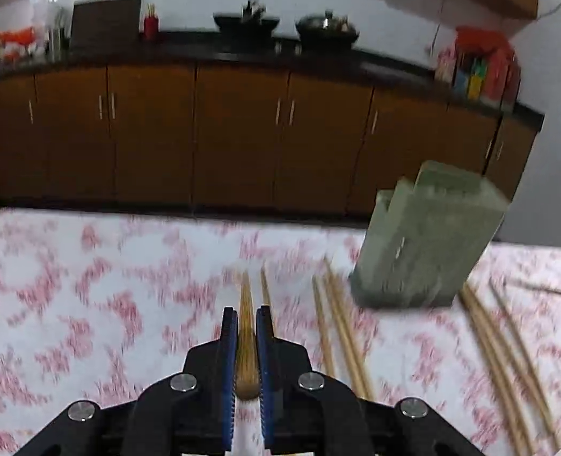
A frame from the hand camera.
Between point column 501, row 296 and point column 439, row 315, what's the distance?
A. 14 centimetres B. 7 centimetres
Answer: A.
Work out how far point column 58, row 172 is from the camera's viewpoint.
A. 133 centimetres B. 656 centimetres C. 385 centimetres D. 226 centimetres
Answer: A.
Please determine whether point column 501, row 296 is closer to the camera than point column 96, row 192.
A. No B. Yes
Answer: B.
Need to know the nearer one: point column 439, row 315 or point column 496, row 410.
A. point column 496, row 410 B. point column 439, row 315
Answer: A.
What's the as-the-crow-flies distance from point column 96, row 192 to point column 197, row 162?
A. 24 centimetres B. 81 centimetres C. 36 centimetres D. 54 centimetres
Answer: D.
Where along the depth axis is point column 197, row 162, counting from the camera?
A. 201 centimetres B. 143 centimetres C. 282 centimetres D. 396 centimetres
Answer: B.
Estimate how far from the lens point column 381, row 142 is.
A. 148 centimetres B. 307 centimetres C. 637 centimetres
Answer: A.
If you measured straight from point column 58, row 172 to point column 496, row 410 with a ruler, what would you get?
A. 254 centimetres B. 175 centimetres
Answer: B.
